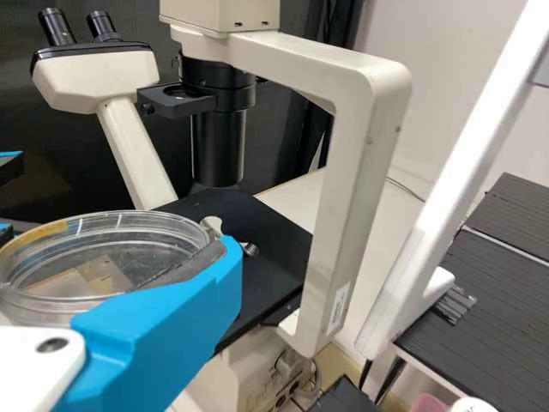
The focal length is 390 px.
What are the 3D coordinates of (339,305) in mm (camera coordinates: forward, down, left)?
(292, 76, -49)

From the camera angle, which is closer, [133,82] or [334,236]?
[334,236]

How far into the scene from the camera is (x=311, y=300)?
0.919 feet

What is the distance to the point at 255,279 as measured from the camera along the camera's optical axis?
35.2cm

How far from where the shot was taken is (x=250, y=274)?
0.36m

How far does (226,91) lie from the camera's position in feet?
0.94

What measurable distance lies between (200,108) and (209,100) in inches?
0.40

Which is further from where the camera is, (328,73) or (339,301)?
(339,301)

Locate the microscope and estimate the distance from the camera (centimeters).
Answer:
(352,73), 19.8 centimeters

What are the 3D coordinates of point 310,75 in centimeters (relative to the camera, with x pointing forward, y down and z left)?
(21.6, -7.2, -2.0)

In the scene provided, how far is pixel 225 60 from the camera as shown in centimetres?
26.4

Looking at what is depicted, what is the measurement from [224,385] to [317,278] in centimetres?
16.5

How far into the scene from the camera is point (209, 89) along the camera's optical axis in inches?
11.28

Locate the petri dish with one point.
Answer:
[90, 262]

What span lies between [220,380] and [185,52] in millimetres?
285

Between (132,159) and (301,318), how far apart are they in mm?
276

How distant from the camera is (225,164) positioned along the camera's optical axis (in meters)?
0.33

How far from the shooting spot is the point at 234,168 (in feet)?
1.09

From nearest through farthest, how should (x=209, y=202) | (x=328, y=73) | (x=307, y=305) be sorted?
(x=328, y=73) < (x=307, y=305) < (x=209, y=202)
